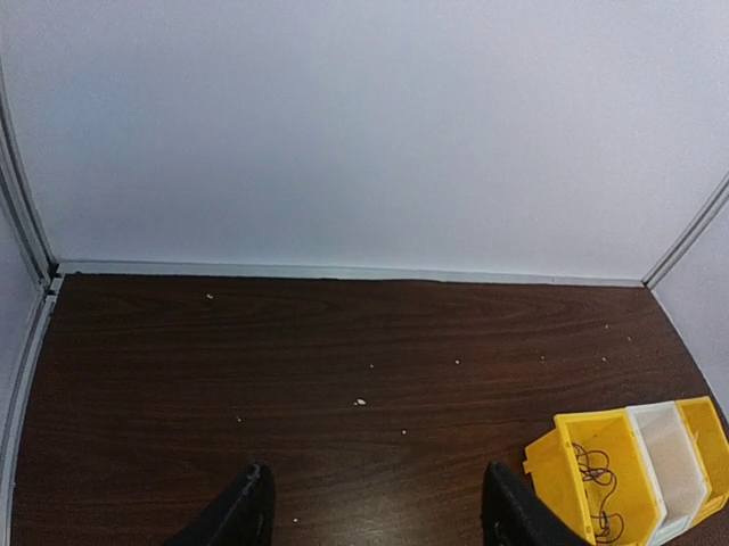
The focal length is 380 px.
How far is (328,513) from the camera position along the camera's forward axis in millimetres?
302

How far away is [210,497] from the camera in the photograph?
28.1cm

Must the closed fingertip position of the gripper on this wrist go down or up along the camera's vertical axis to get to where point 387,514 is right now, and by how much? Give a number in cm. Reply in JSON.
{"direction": "down", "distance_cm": 16.3}

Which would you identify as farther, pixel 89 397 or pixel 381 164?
pixel 381 164

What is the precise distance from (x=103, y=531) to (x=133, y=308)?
24.7 cm

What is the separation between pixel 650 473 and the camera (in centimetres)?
31.6

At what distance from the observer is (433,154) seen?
42.7 cm

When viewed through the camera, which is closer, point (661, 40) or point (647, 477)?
point (647, 477)

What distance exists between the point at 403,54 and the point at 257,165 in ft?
0.631

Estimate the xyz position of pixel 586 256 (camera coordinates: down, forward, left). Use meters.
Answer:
(-0.053, 0.650, -0.400)

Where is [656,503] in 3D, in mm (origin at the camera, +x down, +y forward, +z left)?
(239, 292, -307)

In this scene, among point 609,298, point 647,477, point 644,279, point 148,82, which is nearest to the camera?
point 148,82

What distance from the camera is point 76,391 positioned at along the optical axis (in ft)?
0.977

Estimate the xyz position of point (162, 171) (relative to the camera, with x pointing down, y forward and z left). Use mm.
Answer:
(-123, 360, 230)

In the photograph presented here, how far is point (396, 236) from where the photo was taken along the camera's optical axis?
514 mm

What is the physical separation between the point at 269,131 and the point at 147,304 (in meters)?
0.241

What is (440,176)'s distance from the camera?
454 millimetres

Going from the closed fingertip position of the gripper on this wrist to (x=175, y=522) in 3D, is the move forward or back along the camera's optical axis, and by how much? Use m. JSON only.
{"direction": "forward", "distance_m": 0.163}

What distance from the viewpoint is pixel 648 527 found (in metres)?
0.287

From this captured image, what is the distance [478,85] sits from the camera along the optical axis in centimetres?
36.9

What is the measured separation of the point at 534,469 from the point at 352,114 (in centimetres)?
43.1

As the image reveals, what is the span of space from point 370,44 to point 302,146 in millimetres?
129

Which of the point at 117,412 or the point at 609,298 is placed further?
the point at 609,298

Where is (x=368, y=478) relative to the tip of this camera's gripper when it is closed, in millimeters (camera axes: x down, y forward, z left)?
(133, 242, 7)

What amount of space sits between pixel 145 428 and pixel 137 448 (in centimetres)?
2.2

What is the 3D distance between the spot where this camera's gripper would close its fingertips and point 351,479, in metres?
0.272

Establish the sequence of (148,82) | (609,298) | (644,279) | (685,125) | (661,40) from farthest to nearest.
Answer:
(644,279)
(609,298)
(685,125)
(661,40)
(148,82)
